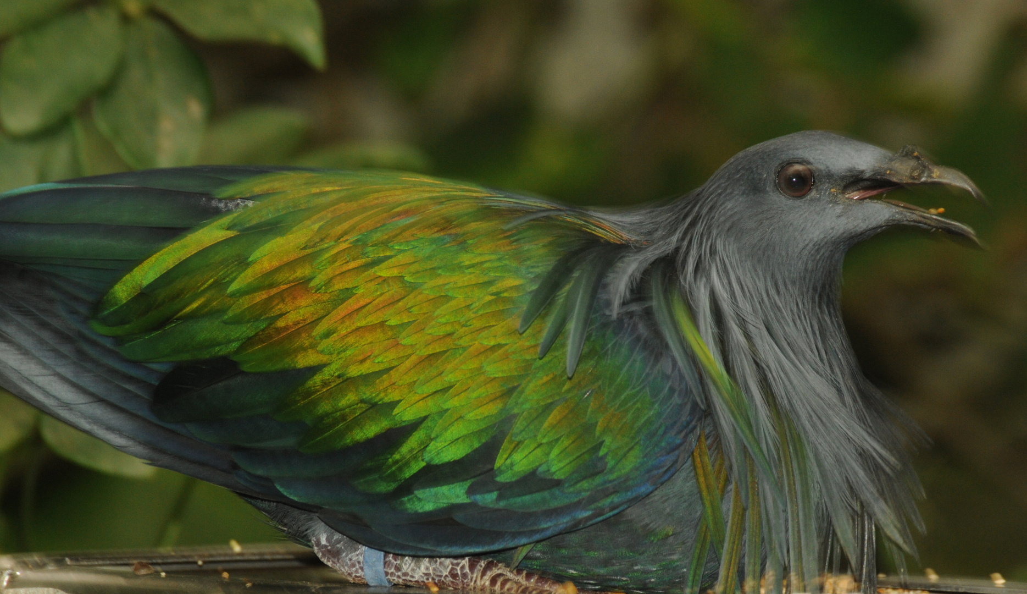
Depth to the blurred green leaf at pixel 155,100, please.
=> 46.4 cm
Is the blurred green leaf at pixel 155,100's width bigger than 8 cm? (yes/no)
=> no
